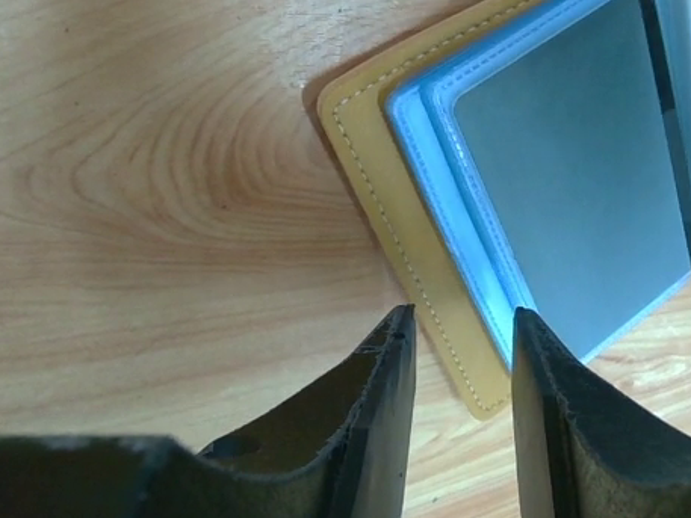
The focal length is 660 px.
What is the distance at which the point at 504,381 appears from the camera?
17.6 centimetres

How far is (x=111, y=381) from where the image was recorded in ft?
0.47

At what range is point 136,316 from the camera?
138 mm

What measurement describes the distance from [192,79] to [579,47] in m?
0.08

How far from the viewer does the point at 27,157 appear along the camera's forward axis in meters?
0.12

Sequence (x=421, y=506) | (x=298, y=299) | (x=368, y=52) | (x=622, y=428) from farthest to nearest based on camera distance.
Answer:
(x=421, y=506) > (x=298, y=299) > (x=368, y=52) > (x=622, y=428)

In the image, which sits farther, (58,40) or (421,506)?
(421,506)

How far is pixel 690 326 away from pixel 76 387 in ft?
0.60

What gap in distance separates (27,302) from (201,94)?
0.161ft

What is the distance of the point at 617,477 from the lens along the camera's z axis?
0.05 m

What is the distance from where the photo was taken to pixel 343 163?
5.39 inches

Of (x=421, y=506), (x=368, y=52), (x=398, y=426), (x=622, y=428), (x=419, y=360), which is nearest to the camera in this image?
(x=622, y=428)

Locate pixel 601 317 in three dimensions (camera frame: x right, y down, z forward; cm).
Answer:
(6.8, 1.6, 16.5)

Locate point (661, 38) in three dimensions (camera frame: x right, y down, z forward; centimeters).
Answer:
(7.1, -5.0, 13.6)

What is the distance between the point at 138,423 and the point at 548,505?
3.84 inches

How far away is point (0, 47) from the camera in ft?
0.36

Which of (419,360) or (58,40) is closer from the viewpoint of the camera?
(58,40)

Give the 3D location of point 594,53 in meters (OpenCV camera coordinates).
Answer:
(0.053, -0.044, 0.131)

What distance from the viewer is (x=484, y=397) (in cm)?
17.8

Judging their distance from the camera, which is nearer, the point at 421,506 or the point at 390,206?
the point at 390,206

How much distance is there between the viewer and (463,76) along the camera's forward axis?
0.408 feet

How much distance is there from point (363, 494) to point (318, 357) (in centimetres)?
8.5

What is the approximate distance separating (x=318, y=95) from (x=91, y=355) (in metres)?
0.07
